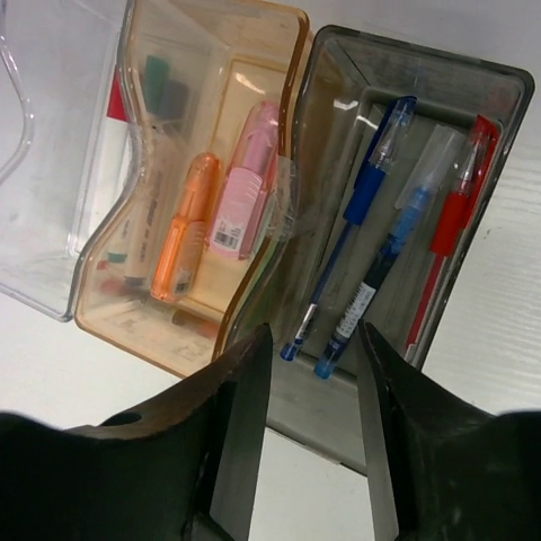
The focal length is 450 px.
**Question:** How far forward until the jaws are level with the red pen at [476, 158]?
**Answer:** 89 mm

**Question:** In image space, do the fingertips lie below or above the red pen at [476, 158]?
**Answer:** below

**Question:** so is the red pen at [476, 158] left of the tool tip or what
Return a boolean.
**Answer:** false

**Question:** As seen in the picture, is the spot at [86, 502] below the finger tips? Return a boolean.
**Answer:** true

